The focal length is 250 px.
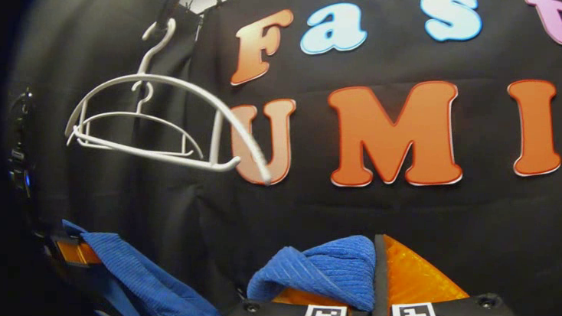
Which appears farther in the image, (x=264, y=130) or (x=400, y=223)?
(x=264, y=130)

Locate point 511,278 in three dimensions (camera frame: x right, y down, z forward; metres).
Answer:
(0.658, 0.491, 0.435)

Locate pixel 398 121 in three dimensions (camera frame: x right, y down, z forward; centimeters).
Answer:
(33.3, -11.8, 63.4)

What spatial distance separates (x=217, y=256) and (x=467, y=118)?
123.3 cm

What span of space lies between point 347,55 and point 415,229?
0.669 meters

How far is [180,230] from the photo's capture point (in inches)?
41.29

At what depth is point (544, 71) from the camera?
360mm

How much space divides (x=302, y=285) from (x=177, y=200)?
1.116 meters

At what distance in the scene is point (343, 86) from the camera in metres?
0.729

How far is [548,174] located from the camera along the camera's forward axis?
0.381 m

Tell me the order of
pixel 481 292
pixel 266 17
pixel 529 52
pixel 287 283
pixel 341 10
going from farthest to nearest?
pixel 266 17 → pixel 341 10 → pixel 481 292 → pixel 529 52 → pixel 287 283

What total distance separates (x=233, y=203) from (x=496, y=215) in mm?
970

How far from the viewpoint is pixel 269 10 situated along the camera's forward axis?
3.043ft

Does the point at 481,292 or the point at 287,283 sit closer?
the point at 287,283

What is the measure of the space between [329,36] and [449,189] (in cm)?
70.3

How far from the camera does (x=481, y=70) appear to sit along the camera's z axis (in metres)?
0.481

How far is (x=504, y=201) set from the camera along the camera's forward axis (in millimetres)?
469

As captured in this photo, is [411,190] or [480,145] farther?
[411,190]

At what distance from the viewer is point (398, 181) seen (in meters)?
0.651

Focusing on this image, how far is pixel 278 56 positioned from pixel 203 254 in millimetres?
1082

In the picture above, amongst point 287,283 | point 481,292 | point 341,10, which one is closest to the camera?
point 287,283

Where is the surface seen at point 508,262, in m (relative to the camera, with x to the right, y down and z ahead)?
(0.639, 0.412, 0.448)

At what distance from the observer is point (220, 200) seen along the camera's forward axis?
107.8 cm
